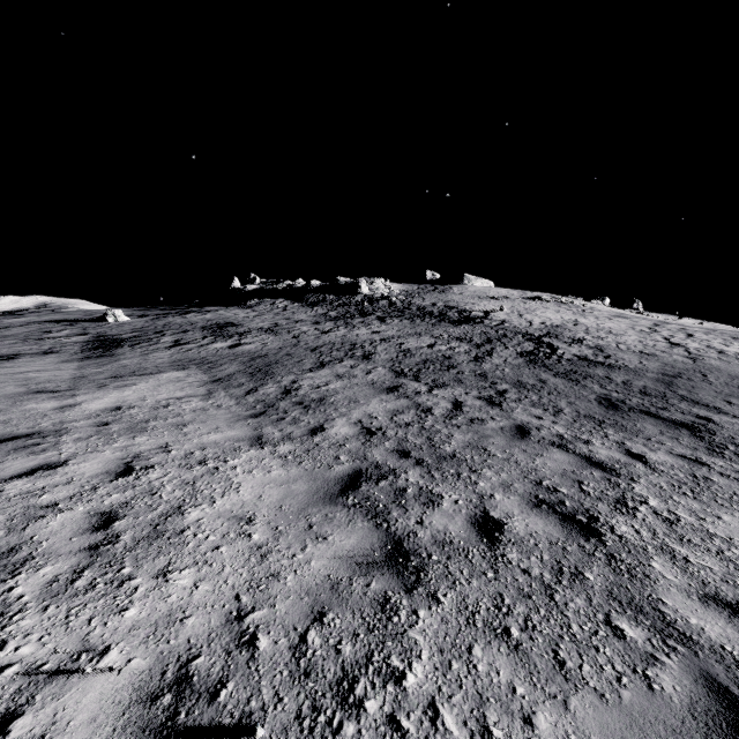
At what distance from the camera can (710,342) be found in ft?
63.1

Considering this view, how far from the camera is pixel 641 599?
3068mm

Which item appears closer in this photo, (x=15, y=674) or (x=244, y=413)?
(x=15, y=674)

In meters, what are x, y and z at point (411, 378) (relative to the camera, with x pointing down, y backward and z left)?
(0.29, -12.38, -1.41)

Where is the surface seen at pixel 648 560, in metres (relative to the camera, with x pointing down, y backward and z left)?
(1.84, -3.56, -2.69)

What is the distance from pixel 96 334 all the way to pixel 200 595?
2553 centimetres

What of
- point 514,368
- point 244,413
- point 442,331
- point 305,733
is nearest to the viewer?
point 305,733

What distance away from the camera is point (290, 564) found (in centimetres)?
344

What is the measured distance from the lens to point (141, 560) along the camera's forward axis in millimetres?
3342

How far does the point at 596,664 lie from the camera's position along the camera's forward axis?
249 centimetres

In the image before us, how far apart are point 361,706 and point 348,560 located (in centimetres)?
134

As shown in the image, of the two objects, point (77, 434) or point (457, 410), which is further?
point (457, 410)

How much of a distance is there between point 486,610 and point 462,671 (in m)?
0.62

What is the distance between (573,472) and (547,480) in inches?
23.0

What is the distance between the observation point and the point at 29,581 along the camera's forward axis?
2992mm

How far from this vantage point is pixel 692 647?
8.63 feet

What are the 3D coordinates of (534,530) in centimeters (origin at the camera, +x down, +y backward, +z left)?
(177, -405, -180)

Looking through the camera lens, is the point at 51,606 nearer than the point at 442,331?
Yes

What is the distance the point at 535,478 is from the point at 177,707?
4.77 meters

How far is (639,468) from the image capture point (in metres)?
5.95

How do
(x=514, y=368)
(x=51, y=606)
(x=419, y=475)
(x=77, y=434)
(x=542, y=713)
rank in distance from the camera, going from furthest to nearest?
(x=514, y=368) > (x=77, y=434) > (x=419, y=475) > (x=51, y=606) > (x=542, y=713)

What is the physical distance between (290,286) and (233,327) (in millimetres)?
34613

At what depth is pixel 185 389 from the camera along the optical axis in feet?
34.9
